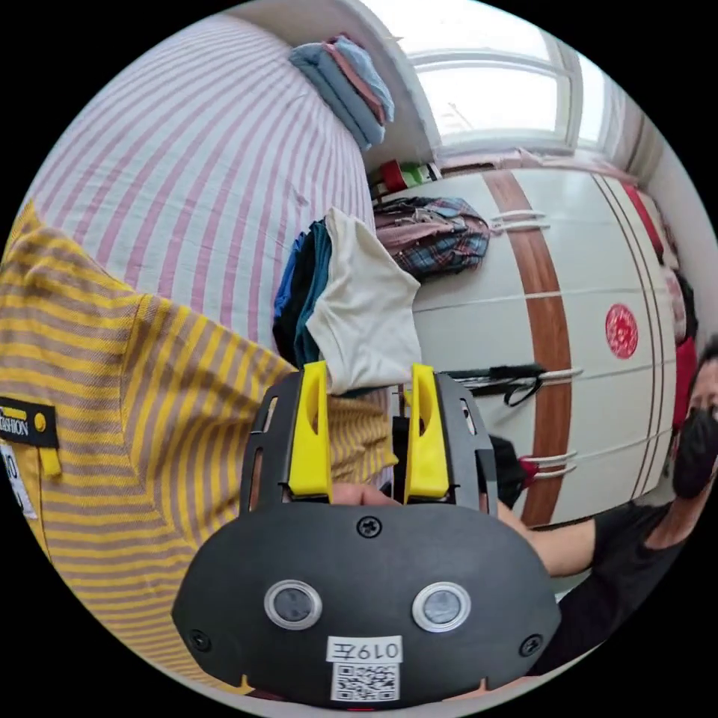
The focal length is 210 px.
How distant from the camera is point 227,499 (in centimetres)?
11.4

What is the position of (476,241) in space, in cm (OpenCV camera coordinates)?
(46.2, -49.4, 68.8)

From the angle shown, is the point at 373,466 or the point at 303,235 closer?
the point at 303,235

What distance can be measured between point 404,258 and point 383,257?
0.578 meters

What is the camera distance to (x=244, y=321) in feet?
0.535

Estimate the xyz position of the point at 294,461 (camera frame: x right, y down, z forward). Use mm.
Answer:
(-24, 34, 68)

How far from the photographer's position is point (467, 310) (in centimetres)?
80.5

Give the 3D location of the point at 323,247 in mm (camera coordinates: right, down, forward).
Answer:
(-41, -125, 205)

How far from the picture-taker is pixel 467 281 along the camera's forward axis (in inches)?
31.22

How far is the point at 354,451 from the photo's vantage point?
26.5 centimetres

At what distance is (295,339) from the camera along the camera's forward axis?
0.183 meters

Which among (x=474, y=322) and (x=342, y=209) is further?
(x=474, y=322)

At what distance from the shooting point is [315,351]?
18.6 centimetres

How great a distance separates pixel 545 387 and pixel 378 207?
108.7 cm

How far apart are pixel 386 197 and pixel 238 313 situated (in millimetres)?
1224

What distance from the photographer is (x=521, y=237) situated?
2.188 feet

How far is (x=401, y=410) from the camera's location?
923mm

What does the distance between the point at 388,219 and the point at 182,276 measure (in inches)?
36.23

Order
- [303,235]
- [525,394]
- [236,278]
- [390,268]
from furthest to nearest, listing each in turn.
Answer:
1. [525,394]
2. [390,268]
3. [303,235]
4. [236,278]

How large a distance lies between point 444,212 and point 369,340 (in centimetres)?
82.8

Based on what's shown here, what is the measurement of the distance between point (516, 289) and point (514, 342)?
227 mm

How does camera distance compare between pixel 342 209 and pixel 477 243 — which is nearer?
pixel 342 209

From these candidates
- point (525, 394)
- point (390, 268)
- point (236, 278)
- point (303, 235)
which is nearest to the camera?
point (236, 278)
